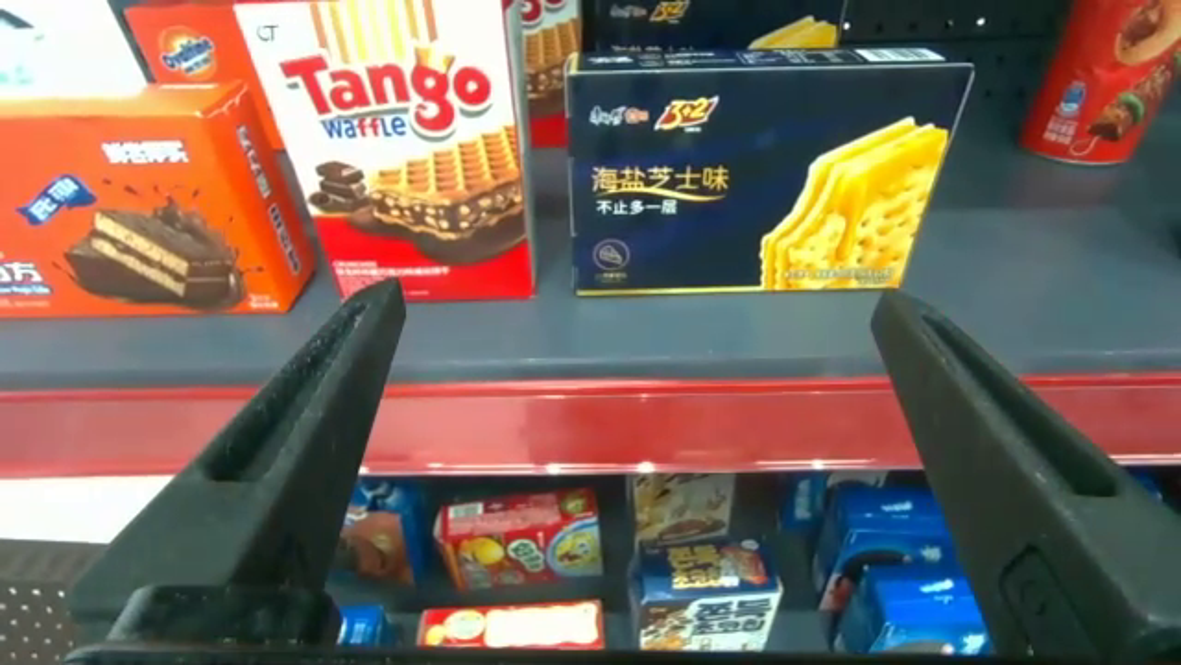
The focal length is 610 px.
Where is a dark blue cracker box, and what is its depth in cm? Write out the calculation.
Pixel: (757, 156)
Opposite edges: (570, 175), (937, 167)
Span in the image = √((937 − 570)² + (175 − 167)²) = 367 px
Actual span ≈ 15.8 cm
Distance = focal length × actual span ÷ span in the image = 610 × 15.8 ÷ 367 = 26.3 cm
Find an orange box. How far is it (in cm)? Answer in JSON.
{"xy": [154, 229], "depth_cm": 27.5}
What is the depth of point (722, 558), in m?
0.487
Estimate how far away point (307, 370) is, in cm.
9.8
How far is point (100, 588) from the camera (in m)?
0.064
